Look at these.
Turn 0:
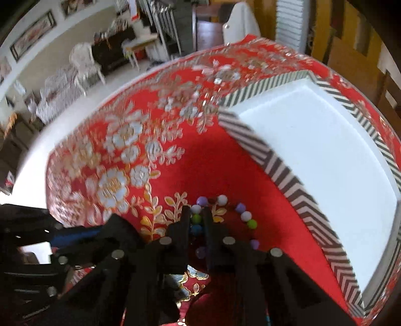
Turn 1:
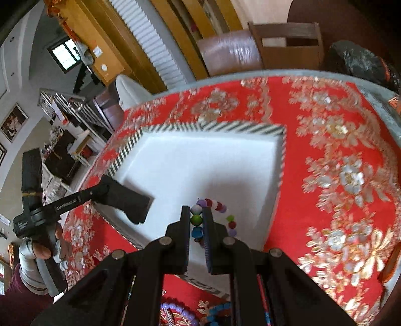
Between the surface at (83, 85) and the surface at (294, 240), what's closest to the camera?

The surface at (294, 240), I think.

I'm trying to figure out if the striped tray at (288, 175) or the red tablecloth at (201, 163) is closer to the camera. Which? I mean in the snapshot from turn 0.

the striped tray

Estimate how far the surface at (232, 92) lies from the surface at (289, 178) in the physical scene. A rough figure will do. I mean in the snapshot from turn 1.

Around 285 millimetres.

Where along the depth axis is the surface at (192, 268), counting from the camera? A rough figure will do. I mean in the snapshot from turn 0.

116 millimetres.

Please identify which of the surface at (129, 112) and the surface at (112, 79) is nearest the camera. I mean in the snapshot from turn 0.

It's the surface at (129, 112).

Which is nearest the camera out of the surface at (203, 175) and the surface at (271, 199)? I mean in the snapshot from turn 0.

It looks like the surface at (271, 199) is nearer.

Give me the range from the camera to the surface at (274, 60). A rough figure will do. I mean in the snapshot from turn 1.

Somewhere near 537 millimetres.

